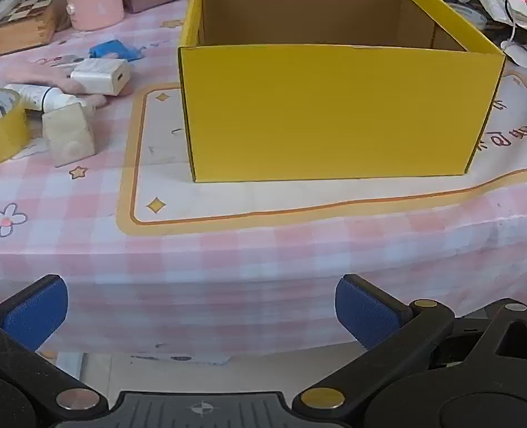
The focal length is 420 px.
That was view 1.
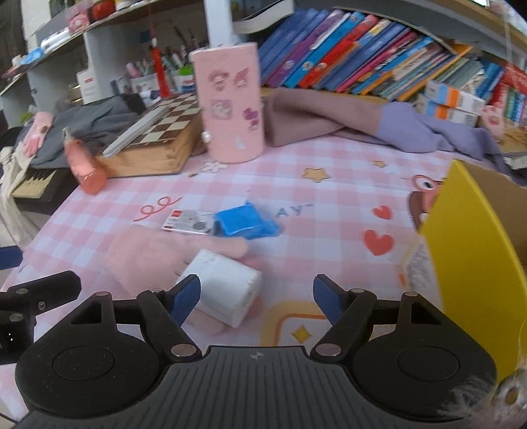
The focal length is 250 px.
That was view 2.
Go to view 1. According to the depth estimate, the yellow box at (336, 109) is 0.282 m from the camera.
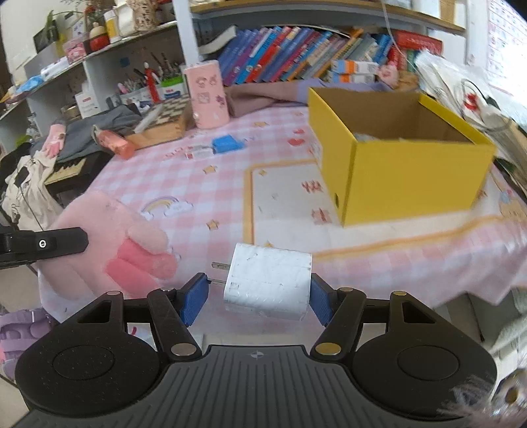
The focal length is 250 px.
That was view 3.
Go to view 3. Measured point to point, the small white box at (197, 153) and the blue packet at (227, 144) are 0.063 m apart.
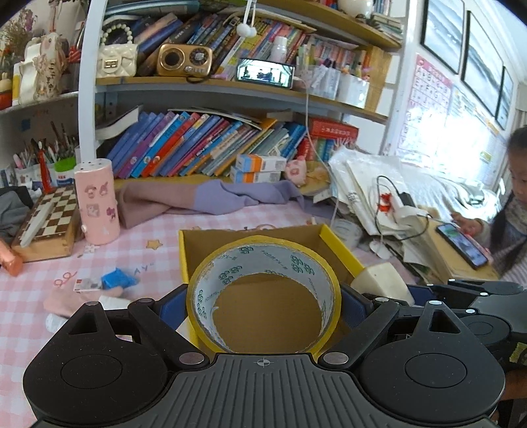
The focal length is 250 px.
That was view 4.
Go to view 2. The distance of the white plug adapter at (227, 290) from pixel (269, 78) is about 0.474 m.
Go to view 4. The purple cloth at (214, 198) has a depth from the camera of 0.596 m.
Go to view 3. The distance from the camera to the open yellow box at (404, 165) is 0.226 m.
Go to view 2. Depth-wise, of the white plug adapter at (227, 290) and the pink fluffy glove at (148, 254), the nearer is the white plug adapter.
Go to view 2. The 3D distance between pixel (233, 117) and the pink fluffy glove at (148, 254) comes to 0.194 m.
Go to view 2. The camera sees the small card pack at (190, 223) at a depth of 0.241 m.
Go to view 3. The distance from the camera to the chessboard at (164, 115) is 0.561 m.
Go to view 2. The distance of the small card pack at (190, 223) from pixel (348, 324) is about 0.199 m.
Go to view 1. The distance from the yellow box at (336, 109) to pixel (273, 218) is 0.091 m.
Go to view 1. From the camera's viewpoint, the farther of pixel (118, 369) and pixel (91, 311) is pixel (118, 369).
